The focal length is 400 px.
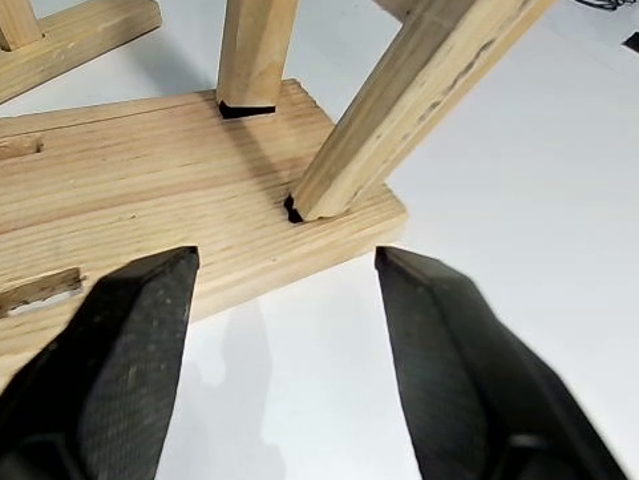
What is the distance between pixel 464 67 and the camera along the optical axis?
0.129 m

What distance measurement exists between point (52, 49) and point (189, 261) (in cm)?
23.5

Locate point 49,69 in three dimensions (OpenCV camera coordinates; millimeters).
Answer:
(-171, -108, 248)

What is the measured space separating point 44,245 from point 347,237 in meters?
0.128

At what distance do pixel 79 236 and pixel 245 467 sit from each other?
0.110 m

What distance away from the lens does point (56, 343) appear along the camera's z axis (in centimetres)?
6.1

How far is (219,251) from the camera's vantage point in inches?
6.74

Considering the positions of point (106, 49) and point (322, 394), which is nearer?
point (322, 394)

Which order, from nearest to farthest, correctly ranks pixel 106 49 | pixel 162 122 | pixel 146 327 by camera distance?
1. pixel 146 327
2. pixel 162 122
3. pixel 106 49

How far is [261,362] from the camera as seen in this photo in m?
0.168

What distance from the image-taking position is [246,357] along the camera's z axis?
16.9 centimetres

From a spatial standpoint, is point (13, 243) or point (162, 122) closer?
point (13, 243)

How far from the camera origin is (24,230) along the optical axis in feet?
0.521

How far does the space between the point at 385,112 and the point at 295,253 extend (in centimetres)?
7.2

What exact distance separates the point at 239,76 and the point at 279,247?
0.339 feet

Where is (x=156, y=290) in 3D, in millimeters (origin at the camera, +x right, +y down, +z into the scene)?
(-32, 10, 77)

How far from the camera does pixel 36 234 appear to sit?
0.158 metres

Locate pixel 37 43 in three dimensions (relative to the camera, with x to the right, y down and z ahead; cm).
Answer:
(-17.7, -12.4, 24.5)

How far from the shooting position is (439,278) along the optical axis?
7.8 cm

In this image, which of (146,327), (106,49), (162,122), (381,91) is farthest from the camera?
(106,49)

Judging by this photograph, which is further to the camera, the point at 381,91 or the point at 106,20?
the point at 106,20

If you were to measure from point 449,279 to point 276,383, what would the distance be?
108mm

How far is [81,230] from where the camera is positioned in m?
0.164
